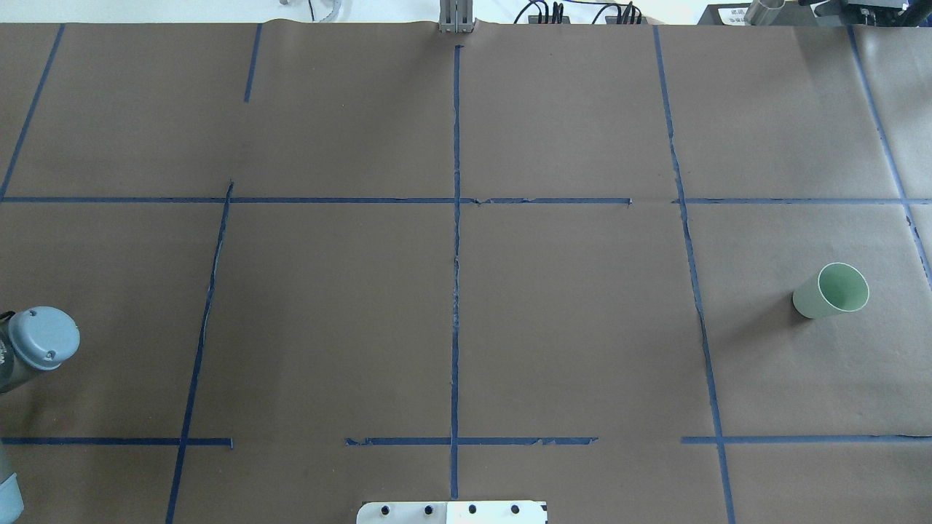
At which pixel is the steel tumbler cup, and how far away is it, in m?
(758, 14), 1.077 m
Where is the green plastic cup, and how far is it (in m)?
(837, 288), 0.805 m
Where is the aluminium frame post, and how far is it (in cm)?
(455, 16), 99.2 cm
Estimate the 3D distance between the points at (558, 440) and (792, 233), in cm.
54.8
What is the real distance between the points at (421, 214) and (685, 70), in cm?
59.8
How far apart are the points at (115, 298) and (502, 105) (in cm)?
74.5
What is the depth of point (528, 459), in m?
0.748
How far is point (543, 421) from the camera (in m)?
0.767
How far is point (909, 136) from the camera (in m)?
0.948
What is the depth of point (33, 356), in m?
0.595
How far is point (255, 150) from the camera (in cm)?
93.0
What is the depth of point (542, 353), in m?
0.804
